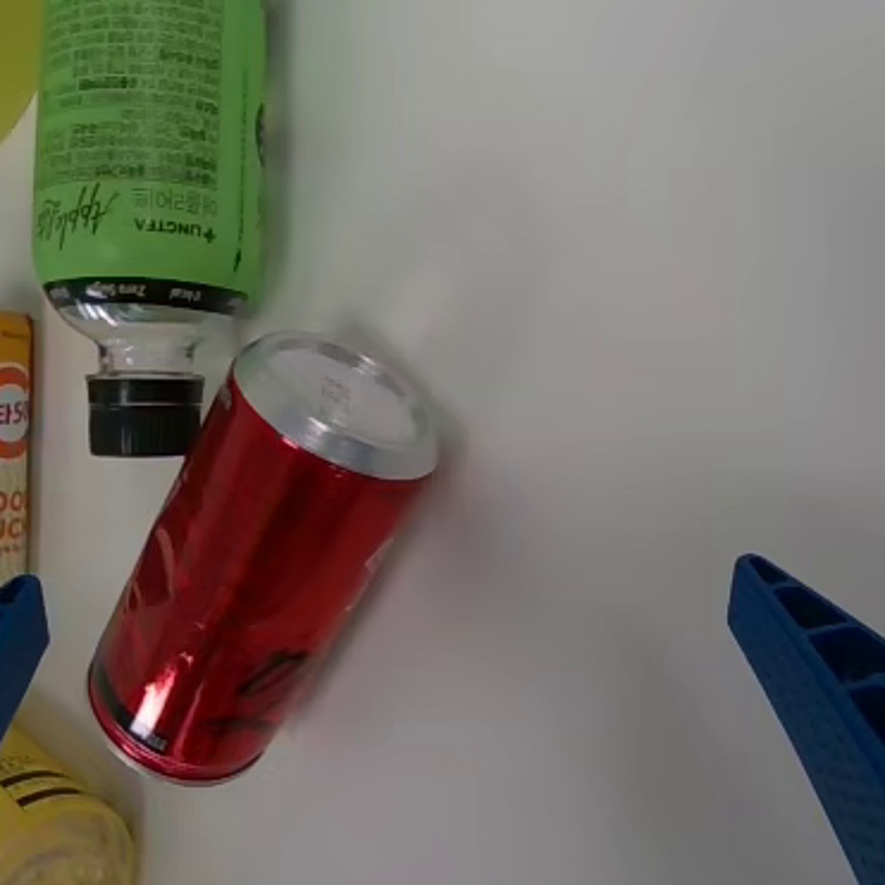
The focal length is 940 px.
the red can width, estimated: 50 mm
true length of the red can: 109 mm
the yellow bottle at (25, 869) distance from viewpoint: 271 mm
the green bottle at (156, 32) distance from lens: 242 mm
